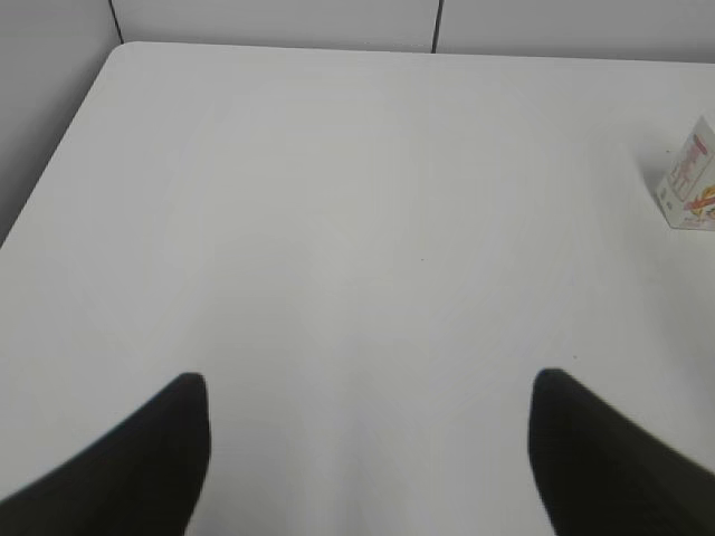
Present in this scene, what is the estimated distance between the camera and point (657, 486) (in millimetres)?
76

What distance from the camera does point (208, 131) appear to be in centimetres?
57.3

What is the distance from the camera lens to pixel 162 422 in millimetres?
95

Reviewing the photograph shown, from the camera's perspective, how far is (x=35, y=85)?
0.550m

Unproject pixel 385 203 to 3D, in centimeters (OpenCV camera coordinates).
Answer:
(2.6, -4.3, 51.0)

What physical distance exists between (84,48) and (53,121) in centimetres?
10.3

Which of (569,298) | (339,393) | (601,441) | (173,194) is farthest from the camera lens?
(173,194)

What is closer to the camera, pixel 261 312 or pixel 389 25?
pixel 261 312

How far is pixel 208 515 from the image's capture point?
12.74 inches

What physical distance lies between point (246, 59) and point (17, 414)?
1.533 ft

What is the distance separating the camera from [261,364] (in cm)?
39.2

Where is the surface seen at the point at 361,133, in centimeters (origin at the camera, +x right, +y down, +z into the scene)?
(0.4, -12.3, 58.2)

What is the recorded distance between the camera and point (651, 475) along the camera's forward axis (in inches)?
3.08

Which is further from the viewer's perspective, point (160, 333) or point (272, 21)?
point (272, 21)

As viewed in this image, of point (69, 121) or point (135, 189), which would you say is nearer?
point (135, 189)

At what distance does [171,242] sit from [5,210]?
18.4 centimetres

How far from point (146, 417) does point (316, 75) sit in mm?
606

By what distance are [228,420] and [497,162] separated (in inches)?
14.19

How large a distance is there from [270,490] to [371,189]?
286 millimetres

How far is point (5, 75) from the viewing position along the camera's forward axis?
0.505 metres

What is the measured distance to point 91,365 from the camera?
1.266 ft

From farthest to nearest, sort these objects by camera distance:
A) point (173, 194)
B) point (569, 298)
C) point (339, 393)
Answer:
1. point (173, 194)
2. point (569, 298)
3. point (339, 393)

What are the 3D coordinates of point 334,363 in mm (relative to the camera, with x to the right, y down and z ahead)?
(-16, 82, 394)
